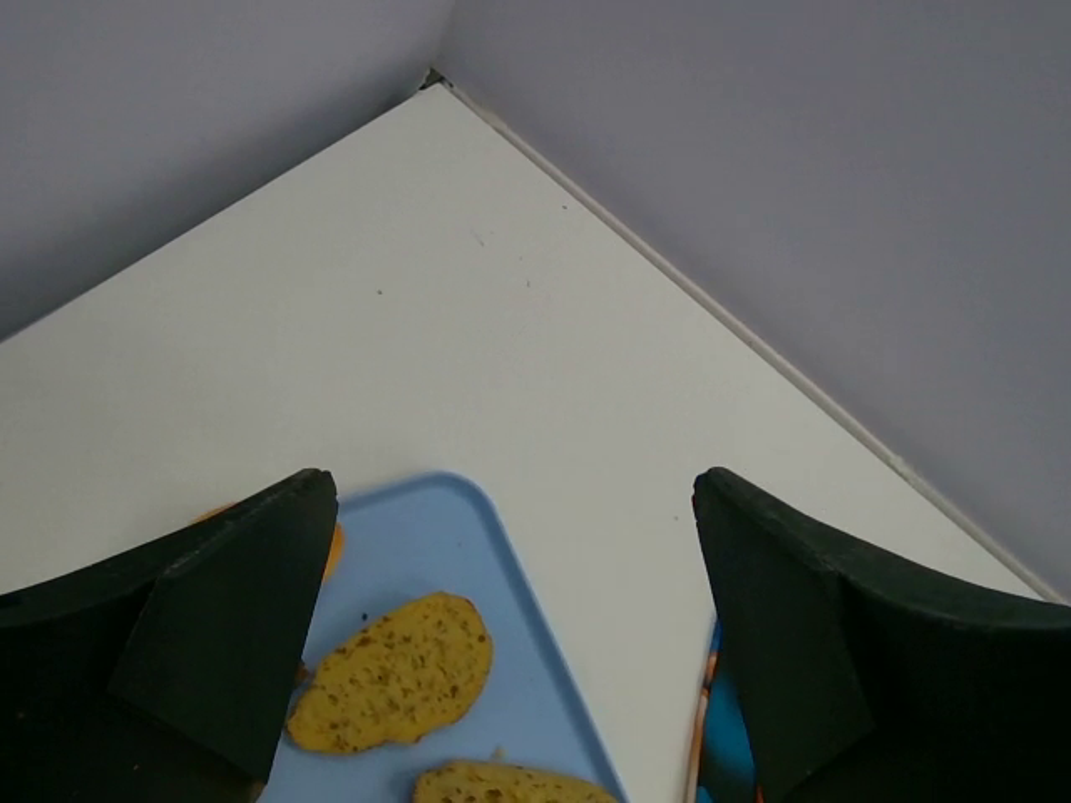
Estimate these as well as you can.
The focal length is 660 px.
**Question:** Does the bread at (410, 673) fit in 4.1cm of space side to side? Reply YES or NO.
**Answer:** NO

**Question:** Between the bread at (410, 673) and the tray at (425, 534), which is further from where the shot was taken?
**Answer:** The tray

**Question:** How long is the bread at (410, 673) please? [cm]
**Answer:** 10.0cm

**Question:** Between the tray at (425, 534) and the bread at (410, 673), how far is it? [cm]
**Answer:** 8.4cm

